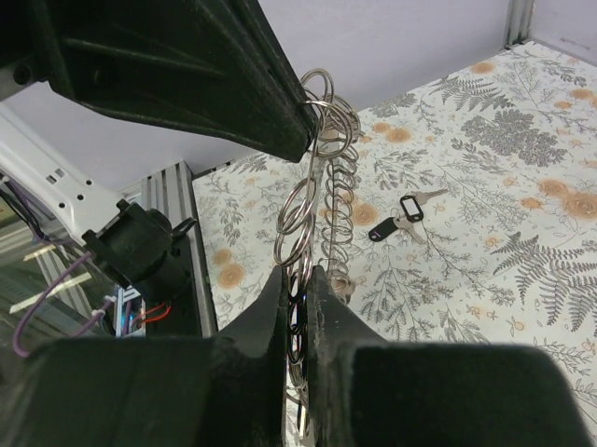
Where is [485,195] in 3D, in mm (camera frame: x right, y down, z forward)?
(243, -43, 481)

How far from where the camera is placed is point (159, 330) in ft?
1.505

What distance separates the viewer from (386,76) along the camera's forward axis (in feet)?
2.396

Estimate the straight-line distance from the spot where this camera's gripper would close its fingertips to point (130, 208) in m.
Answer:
0.310

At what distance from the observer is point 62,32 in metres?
0.103

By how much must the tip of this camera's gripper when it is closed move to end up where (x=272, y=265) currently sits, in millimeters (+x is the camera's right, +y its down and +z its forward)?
(-38, 33, 344)

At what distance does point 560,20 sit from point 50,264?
1055 millimetres

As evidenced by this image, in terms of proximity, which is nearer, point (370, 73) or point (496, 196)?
point (496, 196)

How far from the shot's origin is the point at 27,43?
0.354 ft

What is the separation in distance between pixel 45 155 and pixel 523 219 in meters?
0.537

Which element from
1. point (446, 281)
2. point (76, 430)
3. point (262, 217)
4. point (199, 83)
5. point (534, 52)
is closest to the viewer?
point (76, 430)

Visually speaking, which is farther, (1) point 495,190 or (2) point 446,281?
(1) point 495,190

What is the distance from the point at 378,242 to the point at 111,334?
0.378 meters

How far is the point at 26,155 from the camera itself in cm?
35.2

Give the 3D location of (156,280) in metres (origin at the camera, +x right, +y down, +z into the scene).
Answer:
(-0.180, 0.066, 0.451)

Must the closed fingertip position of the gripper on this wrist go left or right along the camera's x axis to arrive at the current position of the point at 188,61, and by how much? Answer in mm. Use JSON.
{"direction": "left", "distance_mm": 34}

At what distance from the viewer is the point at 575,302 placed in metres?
0.363

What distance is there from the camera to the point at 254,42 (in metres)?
0.110

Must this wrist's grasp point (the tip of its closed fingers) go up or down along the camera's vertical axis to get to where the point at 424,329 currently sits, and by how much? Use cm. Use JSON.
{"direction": "down", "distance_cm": 8.9}

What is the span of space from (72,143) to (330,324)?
0.712 metres

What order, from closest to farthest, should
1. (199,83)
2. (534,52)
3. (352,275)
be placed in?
(199,83) → (352,275) → (534,52)

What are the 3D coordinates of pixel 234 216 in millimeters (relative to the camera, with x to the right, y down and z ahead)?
(-106, -18, 578)

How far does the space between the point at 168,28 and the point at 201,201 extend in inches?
21.08

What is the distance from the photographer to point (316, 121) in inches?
5.11

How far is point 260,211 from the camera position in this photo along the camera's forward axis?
57.0 centimetres

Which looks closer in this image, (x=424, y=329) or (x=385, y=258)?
(x=424, y=329)

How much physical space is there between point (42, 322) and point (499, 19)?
3.516 feet
